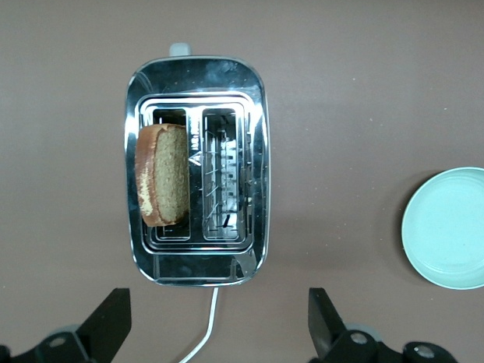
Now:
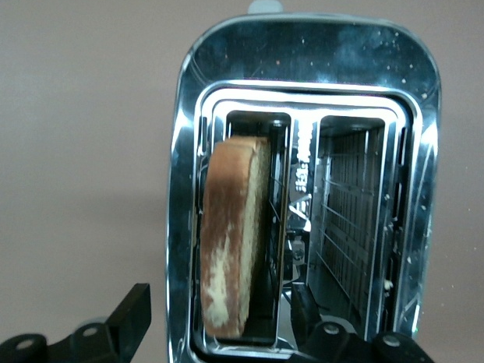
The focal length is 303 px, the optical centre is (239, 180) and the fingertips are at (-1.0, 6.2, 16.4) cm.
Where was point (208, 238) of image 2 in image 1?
[138, 169]
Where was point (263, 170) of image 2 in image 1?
[180, 143]
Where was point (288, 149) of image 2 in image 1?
[186, 128]
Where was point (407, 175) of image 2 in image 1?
[249, 137]
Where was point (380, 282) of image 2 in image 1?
[243, 197]
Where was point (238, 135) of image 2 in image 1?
[162, 123]
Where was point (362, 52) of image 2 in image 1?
[219, 74]
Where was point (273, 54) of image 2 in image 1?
[173, 79]
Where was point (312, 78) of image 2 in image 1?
[194, 89]
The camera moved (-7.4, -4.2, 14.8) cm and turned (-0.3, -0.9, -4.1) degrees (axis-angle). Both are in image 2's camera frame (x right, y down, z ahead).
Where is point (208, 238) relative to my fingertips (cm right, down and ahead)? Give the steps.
In image 1: (138, 169)
Lens distortion: small
Without the rotation = (138, 169) rotated by (0.3, 0.9, 4.1) degrees = (144, 160)
Disparity in y = 160 - 238 = -78 px
Pixels from centre = 160 - 180 = -20 px
Depth = (focal length * move down - pixels from centre * move ahead) / disparity = (303 * (-4.2) - (-20) * 14.8) / (-78) = (-1272.6 - (-296)) / (-78) = -976.6 / (-78) = 12.5 cm
Right of the camera = (x - centre x) * depth / focal length = (208 - 239) * 12.5 / 303 = -1.3 cm
Down from the camera = (y - centre y) * depth / focal length = (238 - 180) * 12.5 / 303 = 2.4 cm
Offset = (right, down, depth) - fingertips = (-1.3, 2.4, 12.5) - (-1.0, 6.2, 16.4) = (-0.3, -3.8, -3.9) cm
Would closing now pinch that exact spot? no
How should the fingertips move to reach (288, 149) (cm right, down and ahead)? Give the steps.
In image 1: (186, 128)
Lens distortion: small
Without the rotation = (186, 128) rotated by (0.3, 0.9, 4.1) degrees = (195, 123)
Disparity in x = 195 - 288 = -93 px
Pixels from centre = 195 - 239 = -44 px
Depth = (focal length * move right - pixels from centre * move ahead) / disparity = (303 * (-7.4) - (-44) * 14.8) / (-93) = (-2242.2 - (-651.2)) / (-93) = -1591 / (-93) = 17.1 cm
Right of the camera = (x - centre x) * depth / focal length = (288 - 239) * 17.1 / 303 = 2.8 cm
Down from the camera = (y - centre y) * depth / focal length = (149 - 180) * 17.1 / 303 = -1.7 cm
Offset = (right, down, depth) - fingertips = (2.8, -1.7, 17.1) - (-1.0, 6.2, 16.4) = (3.8, -7.9, 0.7) cm
Would closing now pinch that exact spot? no
